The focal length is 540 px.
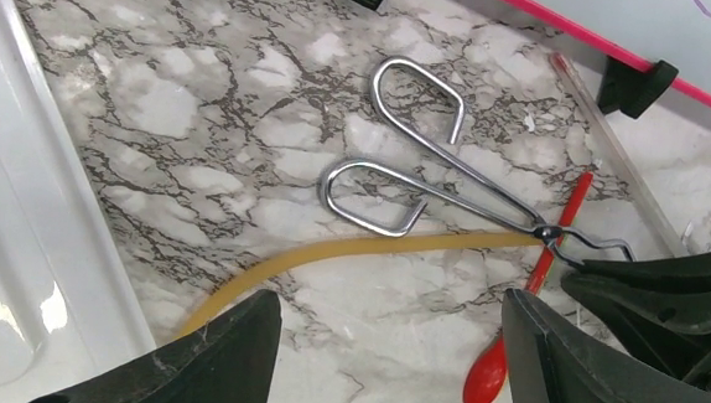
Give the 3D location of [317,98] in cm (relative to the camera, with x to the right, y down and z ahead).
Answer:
(-1.5, -4.3, 23.3)

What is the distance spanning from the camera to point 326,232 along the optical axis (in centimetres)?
24.4

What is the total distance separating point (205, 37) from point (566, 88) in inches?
7.03

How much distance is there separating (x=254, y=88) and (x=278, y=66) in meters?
0.013

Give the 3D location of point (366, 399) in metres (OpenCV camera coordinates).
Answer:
(0.005, 0.099, 0.263)

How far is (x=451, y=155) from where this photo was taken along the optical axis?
25.8 centimetres

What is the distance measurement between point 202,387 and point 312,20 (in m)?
0.171

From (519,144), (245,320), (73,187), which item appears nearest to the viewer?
(245,320)

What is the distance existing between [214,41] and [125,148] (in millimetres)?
52

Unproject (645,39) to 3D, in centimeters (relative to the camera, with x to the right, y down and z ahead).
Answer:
(13.8, -7.7, 24.3)

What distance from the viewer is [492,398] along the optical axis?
0.913 ft

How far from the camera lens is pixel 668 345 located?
229 millimetres

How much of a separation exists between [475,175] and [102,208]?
16.3 centimetres

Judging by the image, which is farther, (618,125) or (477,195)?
(618,125)

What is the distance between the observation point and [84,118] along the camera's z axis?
0.677 ft

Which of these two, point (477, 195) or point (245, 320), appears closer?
point (245, 320)

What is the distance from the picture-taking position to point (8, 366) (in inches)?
7.82

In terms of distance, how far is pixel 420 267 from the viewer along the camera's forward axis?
0.863 feet

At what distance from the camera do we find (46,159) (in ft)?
0.635

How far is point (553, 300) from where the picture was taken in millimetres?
297

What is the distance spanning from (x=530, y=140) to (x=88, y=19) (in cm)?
20.0

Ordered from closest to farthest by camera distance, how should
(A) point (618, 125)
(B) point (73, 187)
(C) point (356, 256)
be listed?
(B) point (73, 187) < (C) point (356, 256) < (A) point (618, 125)

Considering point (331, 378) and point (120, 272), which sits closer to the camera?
point (120, 272)
